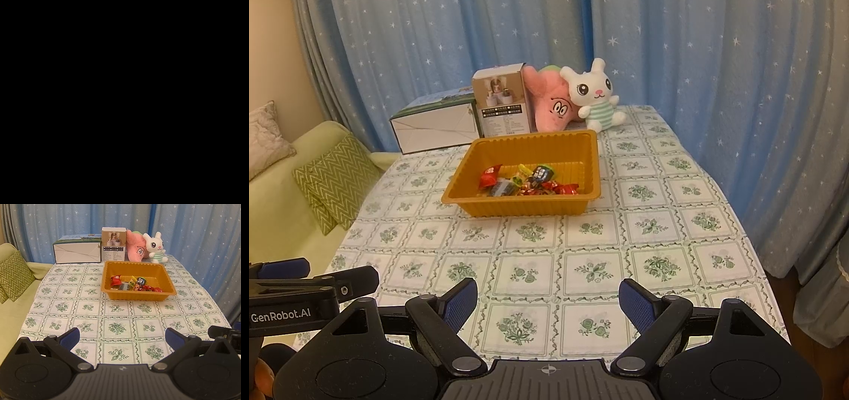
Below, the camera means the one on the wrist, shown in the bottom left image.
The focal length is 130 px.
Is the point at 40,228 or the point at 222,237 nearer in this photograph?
the point at 222,237

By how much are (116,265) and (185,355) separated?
537 millimetres

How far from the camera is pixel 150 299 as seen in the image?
48.1cm

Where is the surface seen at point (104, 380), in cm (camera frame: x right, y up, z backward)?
(-0.7, -3.6, -5.2)

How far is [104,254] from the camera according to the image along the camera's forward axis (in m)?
0.69

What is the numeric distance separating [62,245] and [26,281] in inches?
27.69

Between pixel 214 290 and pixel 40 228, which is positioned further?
pixel 214 290

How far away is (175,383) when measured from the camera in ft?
0.15

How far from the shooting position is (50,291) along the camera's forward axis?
0.49 meters

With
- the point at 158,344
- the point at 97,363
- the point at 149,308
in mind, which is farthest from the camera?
the point at 149,308

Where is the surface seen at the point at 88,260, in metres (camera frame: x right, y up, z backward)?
(-0.174, 0.227, -0.674)

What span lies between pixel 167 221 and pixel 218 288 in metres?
0.84

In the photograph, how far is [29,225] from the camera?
34.19 inches

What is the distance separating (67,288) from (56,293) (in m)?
0.06

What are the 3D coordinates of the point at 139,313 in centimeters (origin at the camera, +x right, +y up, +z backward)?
(6.6, -3.8, -44.1)

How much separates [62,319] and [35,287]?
888 mm

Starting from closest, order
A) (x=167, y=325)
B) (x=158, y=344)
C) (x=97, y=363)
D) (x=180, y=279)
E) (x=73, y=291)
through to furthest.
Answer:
(x=97, y=363) < (x=158, y=344) < (x=167, y=325) < (x=73, y=291) < (x=180, y=279)

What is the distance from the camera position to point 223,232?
25.93 inches

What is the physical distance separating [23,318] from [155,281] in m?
0.90

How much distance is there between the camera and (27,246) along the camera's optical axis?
1036 mm

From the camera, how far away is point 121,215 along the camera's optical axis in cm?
78.4

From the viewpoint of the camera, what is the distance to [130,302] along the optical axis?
47.8 cm

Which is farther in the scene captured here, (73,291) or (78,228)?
(78,228)
